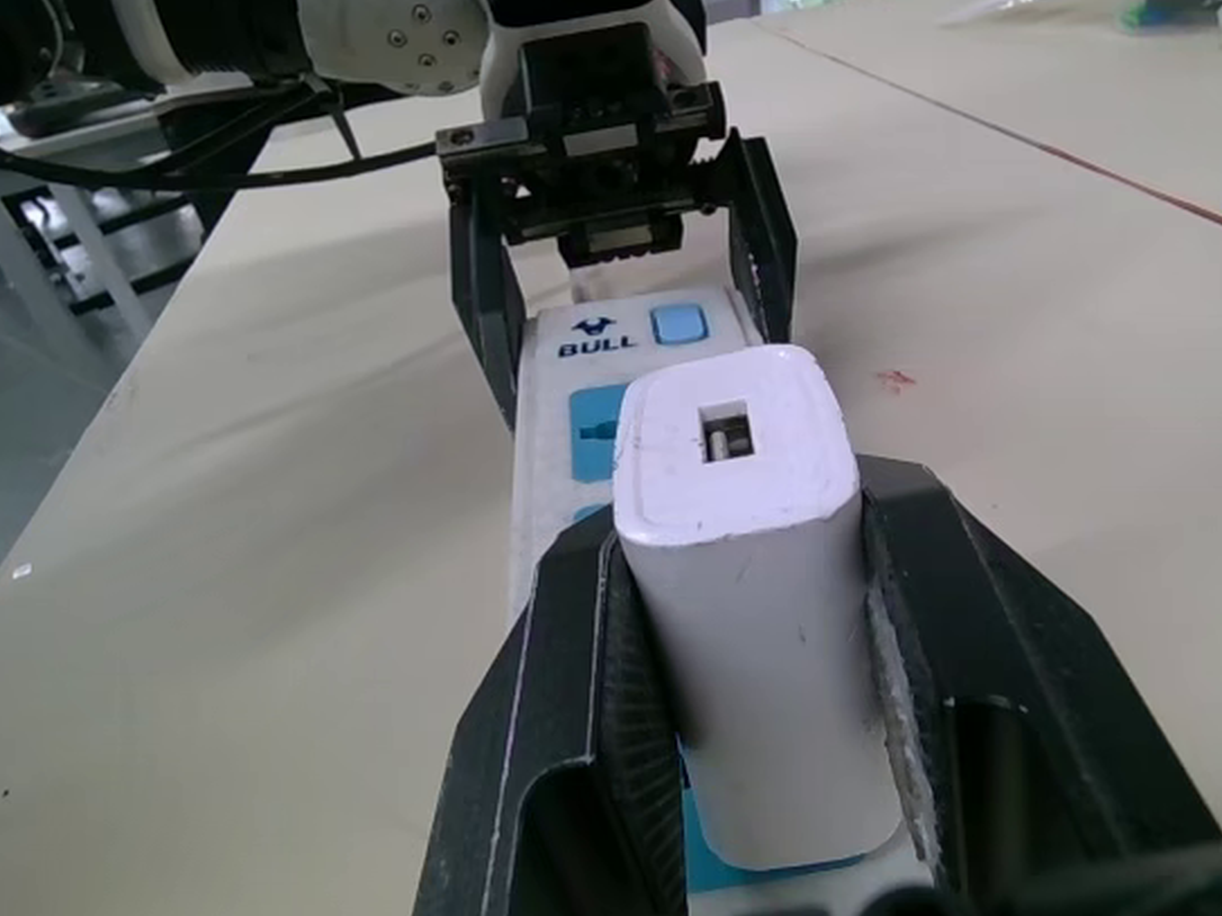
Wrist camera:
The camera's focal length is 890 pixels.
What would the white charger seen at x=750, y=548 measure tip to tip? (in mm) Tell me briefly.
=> About 57 millimetres.
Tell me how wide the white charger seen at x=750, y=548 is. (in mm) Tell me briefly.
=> About 19 millimetres, judging by the image.
